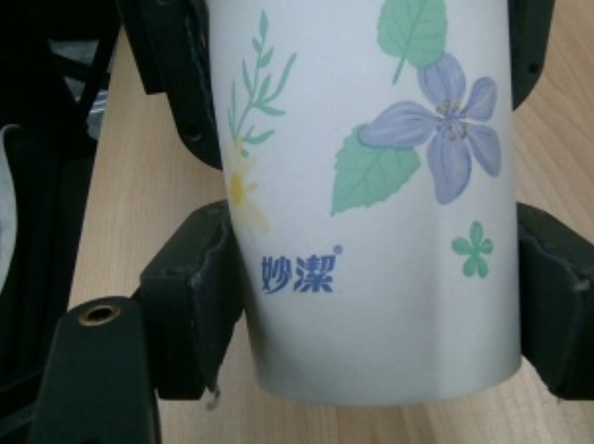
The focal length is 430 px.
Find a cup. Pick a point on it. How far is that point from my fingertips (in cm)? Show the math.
Where the fingertips would meet: pixel (364, 231), depth ≈ 11.2 cm
Cup: pixel (377, 216), depth ≈ 6.4 cm
Forward = object depth - fingertip depth = 6.4 - 11.2 = -4.8 cm
Right of the fingertips ≈ -0.2 cm
Down from the fingertips ≈ -0.5 cm
Distance = √(forward² + right² + down²) = √((-4.8)² + (-0.2)² + (-0.5)²) = 4.8 cm
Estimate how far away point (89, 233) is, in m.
0.217
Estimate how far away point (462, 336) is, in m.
0.068
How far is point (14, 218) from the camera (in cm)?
22.7
